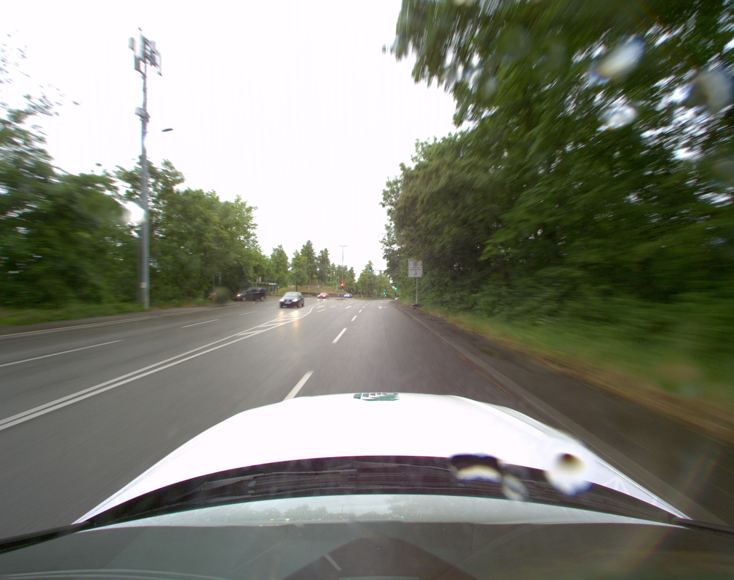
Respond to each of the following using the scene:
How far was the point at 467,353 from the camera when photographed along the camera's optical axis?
6.03 meters

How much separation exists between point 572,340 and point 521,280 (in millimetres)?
3548

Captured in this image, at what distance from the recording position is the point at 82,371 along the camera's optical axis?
5.16 meters

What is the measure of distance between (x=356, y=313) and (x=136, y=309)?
1350cm

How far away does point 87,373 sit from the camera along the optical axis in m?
5.08

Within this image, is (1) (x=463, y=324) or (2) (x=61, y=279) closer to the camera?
(1) (x=463, y=324)

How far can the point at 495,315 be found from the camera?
10.0 metres

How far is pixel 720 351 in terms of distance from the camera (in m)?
4.25

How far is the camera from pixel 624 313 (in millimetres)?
6124

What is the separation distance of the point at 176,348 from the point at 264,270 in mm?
44996

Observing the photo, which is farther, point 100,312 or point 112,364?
point 100,312

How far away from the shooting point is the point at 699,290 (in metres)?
5.42

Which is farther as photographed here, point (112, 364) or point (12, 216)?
point (12, 216)

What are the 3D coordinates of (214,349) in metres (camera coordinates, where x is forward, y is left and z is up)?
(7.06, 4.05, -1.56)

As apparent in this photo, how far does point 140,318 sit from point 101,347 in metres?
8.16

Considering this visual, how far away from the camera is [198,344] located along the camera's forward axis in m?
7.70

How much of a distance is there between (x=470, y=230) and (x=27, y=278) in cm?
2087

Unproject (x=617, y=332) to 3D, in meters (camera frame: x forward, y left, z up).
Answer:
(5.69, -5.09, -0.91)

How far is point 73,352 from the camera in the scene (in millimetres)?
6854

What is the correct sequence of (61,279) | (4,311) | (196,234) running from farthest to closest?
1. (196,234)
2. (61,279)
3. (4,311)

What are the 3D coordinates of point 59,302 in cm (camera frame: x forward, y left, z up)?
(1374, 1564, -69)

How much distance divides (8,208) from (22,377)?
1245cm

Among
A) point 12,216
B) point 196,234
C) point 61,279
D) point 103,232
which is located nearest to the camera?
point 12,216
